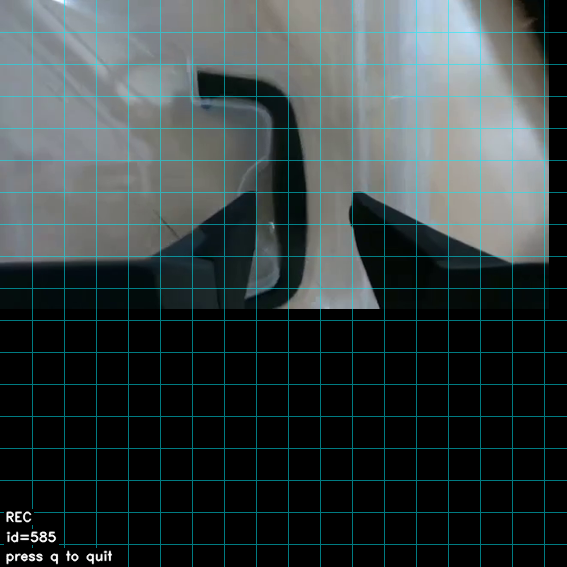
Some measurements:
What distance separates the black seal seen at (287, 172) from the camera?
In camera coordinates, the black seal seen at (287, 172) has a depth of 0.129 m.

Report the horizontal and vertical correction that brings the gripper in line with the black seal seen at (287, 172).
The horizontal and vertical correction to target the black seal seen at (287, 172) is 0.007 m to the left and 0.003 m up.

